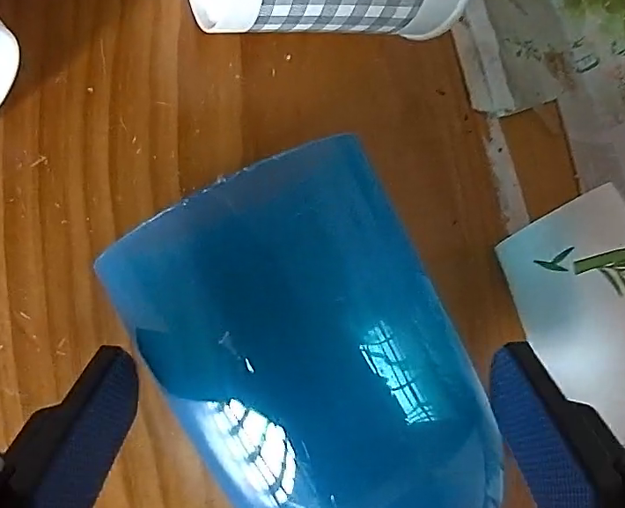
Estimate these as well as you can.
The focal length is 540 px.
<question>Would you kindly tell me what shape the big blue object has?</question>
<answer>It looks like a cylinder that tapers slightly, with a gently curved end.</answer>
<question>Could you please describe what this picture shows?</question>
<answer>A glossy blue, cup-like object lies on a wooden surface between two dark gripper fingers, with a checked white-and-grey item at the top and a pale item with a green plant design at the right.</answer>
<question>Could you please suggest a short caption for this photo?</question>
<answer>Shiny object between gripper fingers</answer>
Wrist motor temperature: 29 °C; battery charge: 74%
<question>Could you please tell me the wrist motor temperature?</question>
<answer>The wrist motor temperature is 29 °C.</answer>
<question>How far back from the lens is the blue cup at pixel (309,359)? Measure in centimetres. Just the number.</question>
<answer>10.2</answer>
